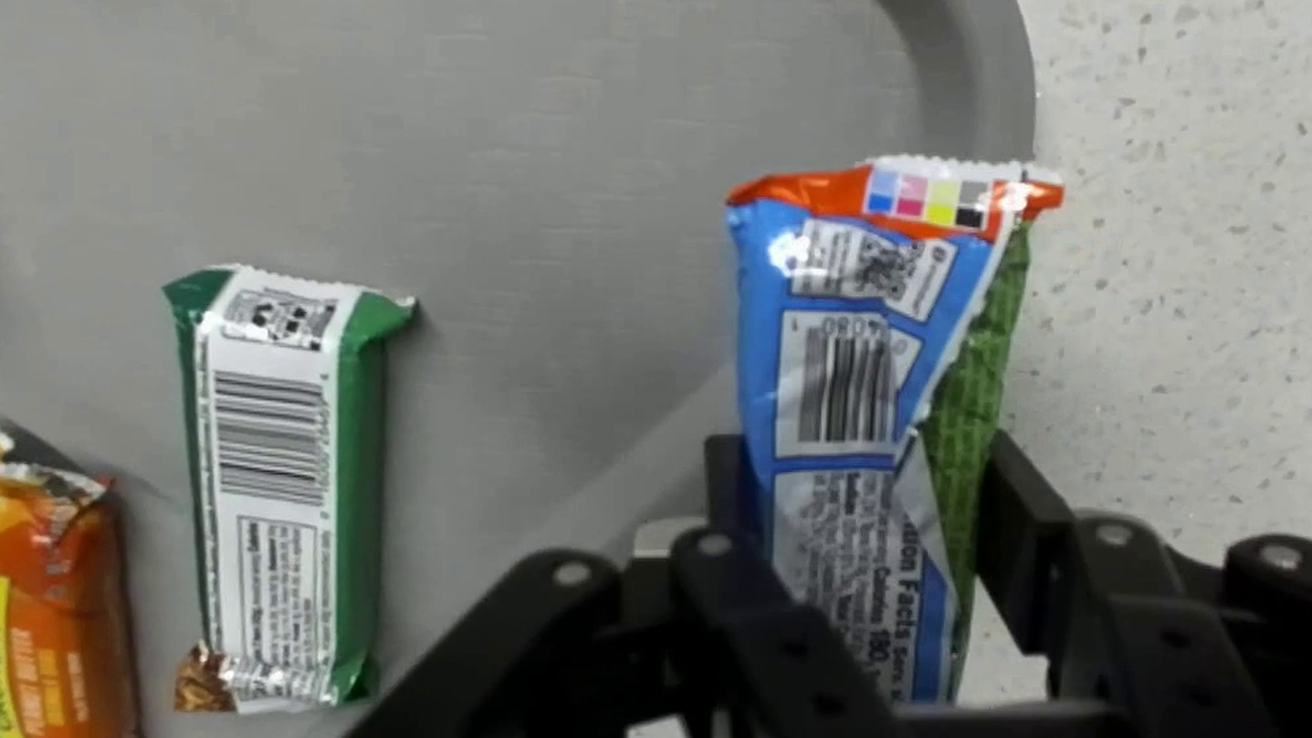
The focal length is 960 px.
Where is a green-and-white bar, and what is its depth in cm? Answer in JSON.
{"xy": [282, 481], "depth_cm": 22.7}
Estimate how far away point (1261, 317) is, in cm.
22.2
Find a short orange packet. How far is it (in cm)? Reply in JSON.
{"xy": [36, 639], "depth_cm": 24.5}
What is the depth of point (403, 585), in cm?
26.2
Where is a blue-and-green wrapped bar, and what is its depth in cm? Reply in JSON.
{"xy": [848, 365], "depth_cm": 14.0}
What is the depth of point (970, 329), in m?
0.14
